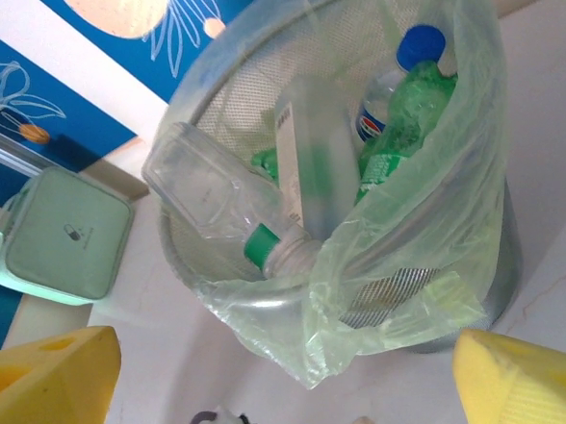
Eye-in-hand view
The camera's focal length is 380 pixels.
Quick one: the green bottle at (413, 106) or the point at (93, 186), which is farther out from the camera?

point at (93, 186)

How far is the point at (134, 351) from where the picture was taken? Report lengths in millimetres. Digits only.

700

Is it the point at (22, 81) or the point at (515, 194) that's closer to the camera?

point at (515, 194)

How far are the green bottle at (413, 106) and the point at (93, 186) from each other? Report lengths in millimetres. Digits only.

803

Could you estimate how far the point at (506, 1) is from the camera? Report lengths in millimetres. Digits only.

547

Please tell me the depth of the point at (176, 332) as seen from the camera. Report lengths in millimetres. Digits only.

655

Please tell me the depth of the point at (283, 419) as seen from the camera. Report lengths in millimetres. Digits only.

469

